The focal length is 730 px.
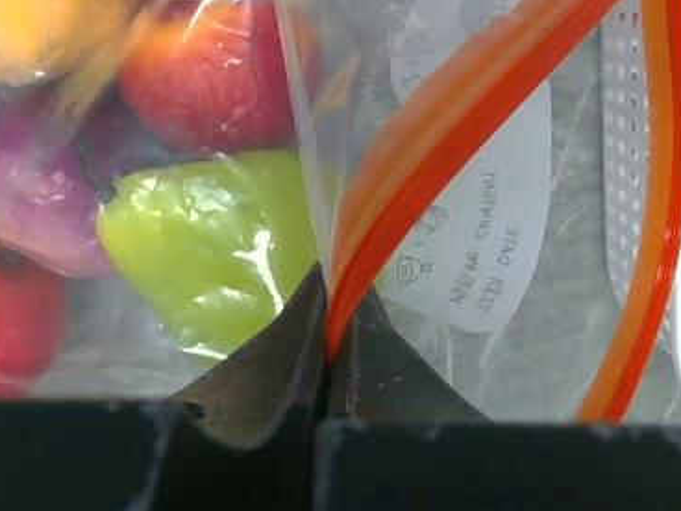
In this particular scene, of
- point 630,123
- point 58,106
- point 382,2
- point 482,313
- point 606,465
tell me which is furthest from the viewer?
point 482,313

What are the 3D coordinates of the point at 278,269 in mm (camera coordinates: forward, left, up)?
(218, 18, -4)

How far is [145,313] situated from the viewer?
30.9 cm

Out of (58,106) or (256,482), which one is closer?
(256,482)

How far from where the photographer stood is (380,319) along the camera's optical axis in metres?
0.11

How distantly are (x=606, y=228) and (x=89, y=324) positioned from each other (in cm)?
24.6

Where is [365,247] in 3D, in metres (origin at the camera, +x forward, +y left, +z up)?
(0.112, -0.004, 0.001)

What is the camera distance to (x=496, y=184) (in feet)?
1.10

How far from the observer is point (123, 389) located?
320mm

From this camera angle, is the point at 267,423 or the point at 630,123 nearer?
the point at 267,423

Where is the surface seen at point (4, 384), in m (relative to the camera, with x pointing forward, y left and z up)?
(0.251, 0.112, -0.043)

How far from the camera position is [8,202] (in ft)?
0.75

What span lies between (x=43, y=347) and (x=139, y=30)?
0.12 metres

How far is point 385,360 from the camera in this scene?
95mm

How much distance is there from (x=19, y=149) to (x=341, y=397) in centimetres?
17.8

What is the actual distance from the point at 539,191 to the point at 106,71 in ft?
0.68

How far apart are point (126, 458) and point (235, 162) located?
0.19 metres

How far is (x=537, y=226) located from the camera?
0.35 m

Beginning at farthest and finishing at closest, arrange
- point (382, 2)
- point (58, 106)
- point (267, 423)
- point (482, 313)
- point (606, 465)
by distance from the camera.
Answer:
1. point (482, 313)
2. point (382, 2)
3. point (58, 106)
4. point (267, 423)
5. point (606, 465)

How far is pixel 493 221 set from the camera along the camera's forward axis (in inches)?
13.44

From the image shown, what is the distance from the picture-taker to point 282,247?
219 mm

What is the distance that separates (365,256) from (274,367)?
2.7 centimetres

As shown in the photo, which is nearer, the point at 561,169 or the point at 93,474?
the point at 93,474
